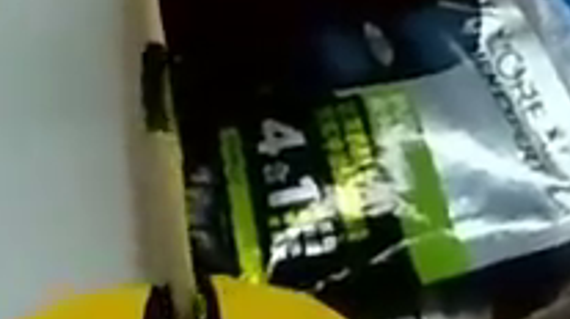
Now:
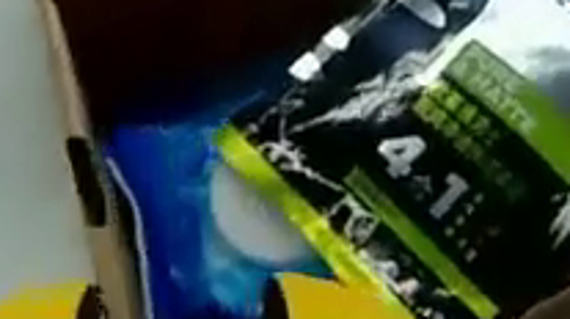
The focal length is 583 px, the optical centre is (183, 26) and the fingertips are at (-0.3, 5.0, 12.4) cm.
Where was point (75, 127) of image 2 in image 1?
[155, 34]
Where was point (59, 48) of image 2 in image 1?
out of view
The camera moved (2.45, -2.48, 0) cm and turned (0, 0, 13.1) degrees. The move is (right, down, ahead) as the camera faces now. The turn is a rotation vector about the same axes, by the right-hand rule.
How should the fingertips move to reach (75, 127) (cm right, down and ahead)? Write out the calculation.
Match in image 1: (155, 34)
Lens distortion: small
Without the rotation = (155, 34) rotated by (0, 0, -13.1) degrees = (158, 40)
Parallax in y = 40 − 127 = -87 px
Pixels from centre = 40 − 26 = 14 px
Depth = (focal length × move down − pixels from centre × move ahead) ÷ parallax = (583 × (-2.48) − 14 × 0) ÷ (-87) = (-1445.84 − 0) ÷ (-87) = -1445.84 ÷ (-87) = 16.6 cm
Right of the camera = (x − centre x) × depth ÷ focal length = (75 − 183) × 16.6 ÷ 583 = -3.1 cm
Down from the camera = (y − centre y) × depth ÷ focal length = (127 − 26) × 16.6 ÷ 583 = 2.9 cm
From the fingertips = (right, down, depth) − fingertips = (-3.1, 2.9, 16.6) − (-0.3, 5.0, 12.4) = (-2.8, -2.1, 4.2) cm
Between the fingers? no
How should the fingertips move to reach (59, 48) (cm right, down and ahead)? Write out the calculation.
Match in image 1: out of view, so can't triangulate
Depth ≈ 18.2 cm
Right of the camera = (x − centre x) × depth ÷ focal length = (59 − 183) × 18.2 ÷ 583 = -3.9 cm
Down from the camera = (y − centre y) × depth ÷ focal length = (48 − 26) × 18.2 ÷ 583 = 0.7 cm
From the fingertips = (right, down, depth) − fingertips = (-3.9, 0.7, 18.2) − (-0.3, 5.0, 12.4) = (-3.6, -4.3, 5.8) cm
Between the fingers? no
